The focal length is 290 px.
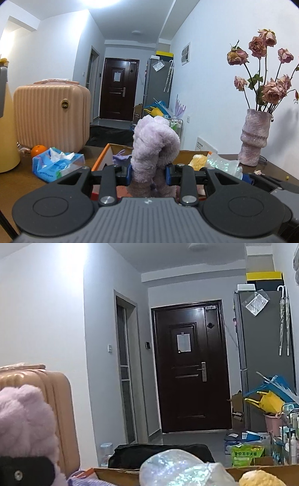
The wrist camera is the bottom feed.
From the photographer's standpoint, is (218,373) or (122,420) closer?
(122,420)

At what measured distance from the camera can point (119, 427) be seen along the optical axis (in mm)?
3360

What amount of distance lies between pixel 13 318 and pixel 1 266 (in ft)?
2.659

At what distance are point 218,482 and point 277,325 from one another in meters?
2.943

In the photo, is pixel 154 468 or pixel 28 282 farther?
pixel 28 282

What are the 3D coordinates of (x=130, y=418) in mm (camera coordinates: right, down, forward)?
(-256, 721, 3877)

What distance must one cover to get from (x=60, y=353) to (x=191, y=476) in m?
2.925

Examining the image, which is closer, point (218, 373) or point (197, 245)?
point (197, 245)

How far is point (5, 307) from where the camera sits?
3153 millimetres

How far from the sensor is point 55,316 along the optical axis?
9.565ft

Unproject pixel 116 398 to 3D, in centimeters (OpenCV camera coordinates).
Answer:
(-38.2, 39.4, 340.2)

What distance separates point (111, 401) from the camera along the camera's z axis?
326.7 cm

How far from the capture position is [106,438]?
2.993m

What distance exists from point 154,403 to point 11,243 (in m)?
3.247

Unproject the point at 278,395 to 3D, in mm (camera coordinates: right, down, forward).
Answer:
(1103, 244, 2348)

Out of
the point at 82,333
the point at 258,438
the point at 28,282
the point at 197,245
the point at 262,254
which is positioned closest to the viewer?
the point at 258,438

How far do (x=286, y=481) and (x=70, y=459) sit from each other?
1.312 ft

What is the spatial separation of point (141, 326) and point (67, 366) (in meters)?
1.799

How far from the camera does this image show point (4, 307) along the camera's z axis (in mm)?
3160

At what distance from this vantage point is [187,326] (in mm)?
4751

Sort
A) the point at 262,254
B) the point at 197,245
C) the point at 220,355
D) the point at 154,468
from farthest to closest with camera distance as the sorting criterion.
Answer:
the point at 220,355 > the point at 197,245 > the point at 262,254 > the point at 154,468

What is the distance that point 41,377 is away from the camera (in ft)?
1.648

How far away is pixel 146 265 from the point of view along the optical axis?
4427mm
